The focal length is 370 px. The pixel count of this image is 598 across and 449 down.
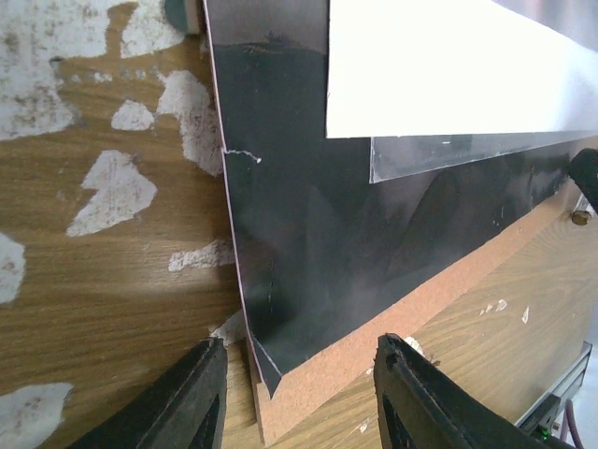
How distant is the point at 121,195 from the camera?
73 mm

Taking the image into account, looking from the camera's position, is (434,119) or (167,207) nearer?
(167,207)

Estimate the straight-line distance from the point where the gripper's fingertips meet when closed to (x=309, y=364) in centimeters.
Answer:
2.9

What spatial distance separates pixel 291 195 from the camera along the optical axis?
0.099 metres

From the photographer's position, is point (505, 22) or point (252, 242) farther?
point (505, 22)

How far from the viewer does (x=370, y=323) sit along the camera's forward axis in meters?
0.140

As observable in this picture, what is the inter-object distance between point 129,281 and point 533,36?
0.209 metres

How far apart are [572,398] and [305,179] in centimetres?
69.4

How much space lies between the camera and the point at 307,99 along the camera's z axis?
0.096 m

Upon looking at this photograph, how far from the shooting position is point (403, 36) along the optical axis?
115mm

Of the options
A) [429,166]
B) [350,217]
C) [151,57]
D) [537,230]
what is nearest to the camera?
[151,57]

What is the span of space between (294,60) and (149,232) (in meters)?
0.054

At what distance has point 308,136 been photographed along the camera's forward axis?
9.9 cm

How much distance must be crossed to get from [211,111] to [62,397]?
6.7cm

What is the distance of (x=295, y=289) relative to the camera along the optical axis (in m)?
0.109

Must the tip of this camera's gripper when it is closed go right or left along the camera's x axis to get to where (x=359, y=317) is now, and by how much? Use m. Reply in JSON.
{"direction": "right", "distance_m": 0.022}

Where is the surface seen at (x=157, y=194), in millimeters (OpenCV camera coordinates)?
(-30, -7, 78)

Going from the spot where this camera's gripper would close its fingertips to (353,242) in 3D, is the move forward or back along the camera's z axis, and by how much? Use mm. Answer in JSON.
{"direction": "forward", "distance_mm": 26}

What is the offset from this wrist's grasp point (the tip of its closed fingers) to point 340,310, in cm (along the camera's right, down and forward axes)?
(1.4, -0.6, 3.0)

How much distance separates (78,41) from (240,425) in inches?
4.10

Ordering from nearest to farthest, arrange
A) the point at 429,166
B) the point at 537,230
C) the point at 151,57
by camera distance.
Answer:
the point at 151,57, the point at 429,166, the point at 537,230

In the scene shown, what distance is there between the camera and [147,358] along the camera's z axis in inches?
3.32

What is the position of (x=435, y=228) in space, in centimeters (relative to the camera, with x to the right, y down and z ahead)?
(5.9, 0.0, 15.7)

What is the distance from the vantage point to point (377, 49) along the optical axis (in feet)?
0.356

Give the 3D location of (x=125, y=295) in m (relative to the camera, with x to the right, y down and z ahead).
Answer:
(-0.037, 0.014, 0.078)

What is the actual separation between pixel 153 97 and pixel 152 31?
0.040ft

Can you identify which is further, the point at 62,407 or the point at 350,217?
the point at 350,217
